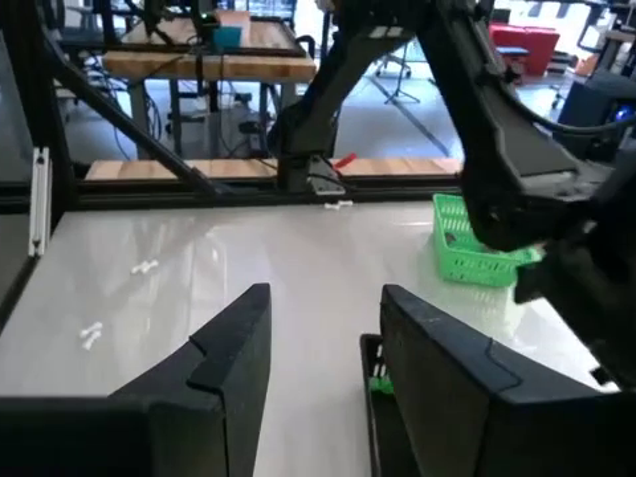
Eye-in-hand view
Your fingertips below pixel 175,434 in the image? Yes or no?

No.

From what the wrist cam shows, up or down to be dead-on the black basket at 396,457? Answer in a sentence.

Aiming the end effector at the black basket at 396,457 requires, in the camera image, a move down.

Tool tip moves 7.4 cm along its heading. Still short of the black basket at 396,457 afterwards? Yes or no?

Yes.

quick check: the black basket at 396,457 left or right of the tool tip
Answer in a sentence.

To reach the black basket at 396,457, the hand has to go right.

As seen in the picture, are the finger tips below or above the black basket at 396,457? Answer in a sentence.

The finger tips appear above the black basket at 396,457 in the picture.

